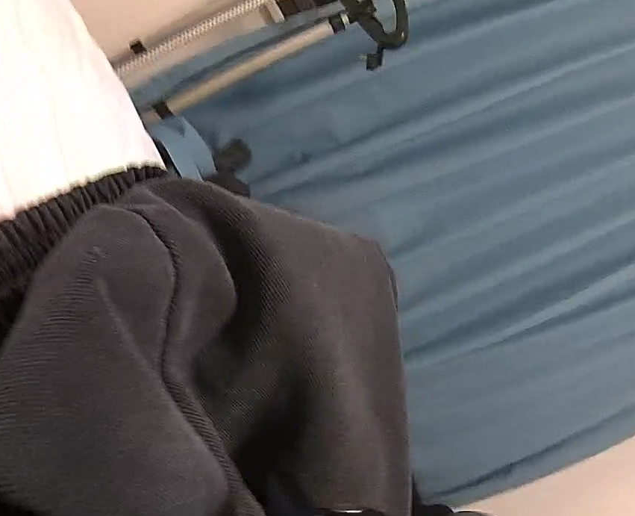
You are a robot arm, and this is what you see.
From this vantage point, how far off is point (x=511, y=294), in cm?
About 169.2 cm.

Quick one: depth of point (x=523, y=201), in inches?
Looks like 63.1 in.

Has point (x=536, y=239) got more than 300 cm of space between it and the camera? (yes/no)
no

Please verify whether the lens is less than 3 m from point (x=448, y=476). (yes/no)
yes

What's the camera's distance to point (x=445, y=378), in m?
Estimated at 1.799 m.

